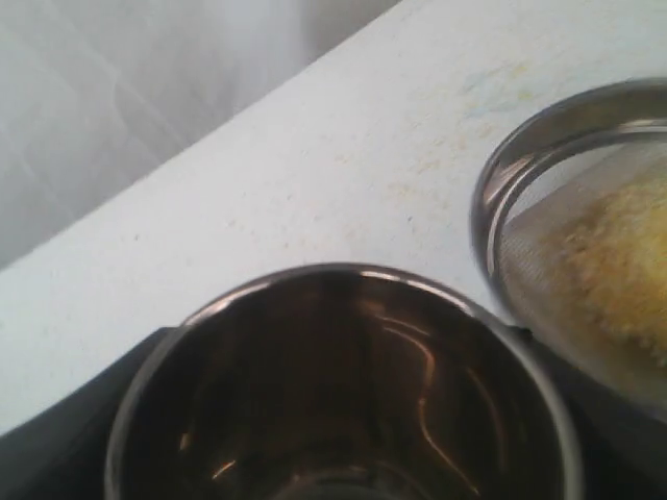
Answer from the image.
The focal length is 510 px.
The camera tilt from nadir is 39 degrees.
